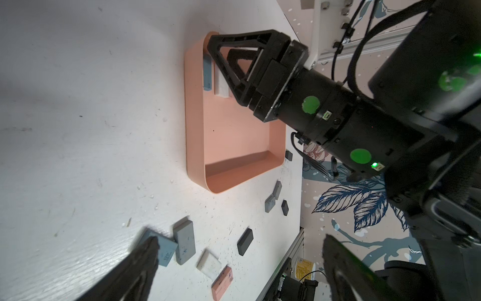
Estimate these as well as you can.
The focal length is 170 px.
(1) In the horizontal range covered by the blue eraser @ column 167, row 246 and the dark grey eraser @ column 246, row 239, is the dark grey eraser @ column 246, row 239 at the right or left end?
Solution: right
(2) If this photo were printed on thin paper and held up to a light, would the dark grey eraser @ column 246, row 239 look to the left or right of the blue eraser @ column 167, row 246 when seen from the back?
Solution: left
